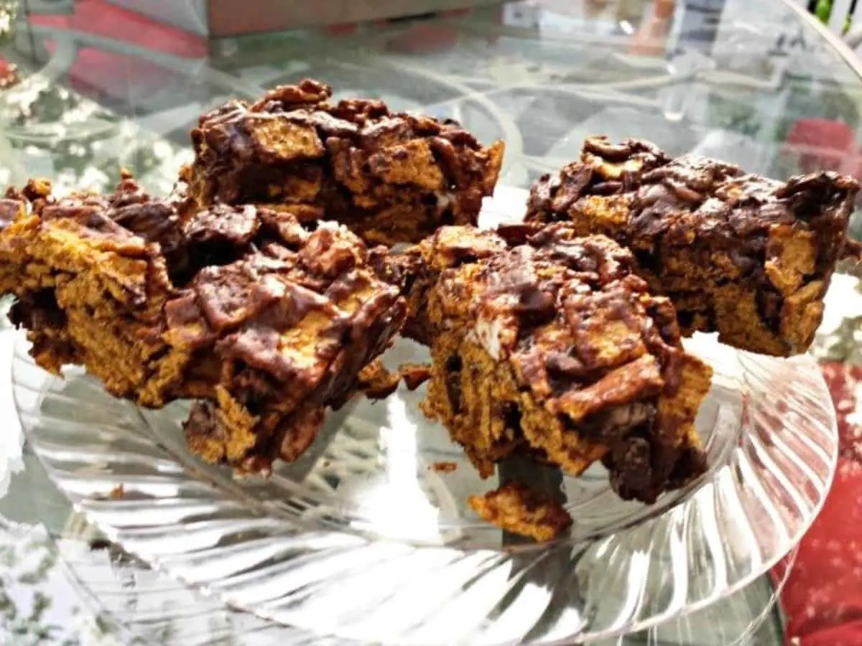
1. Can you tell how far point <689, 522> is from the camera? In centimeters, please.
26.8 cm.
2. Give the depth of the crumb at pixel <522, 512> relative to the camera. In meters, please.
0.265 m.
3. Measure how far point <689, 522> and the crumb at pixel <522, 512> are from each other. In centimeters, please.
3.1 cm.
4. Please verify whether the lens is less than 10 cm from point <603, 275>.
No.
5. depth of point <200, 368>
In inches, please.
10.4 in.
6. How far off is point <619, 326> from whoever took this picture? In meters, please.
0.258 m.
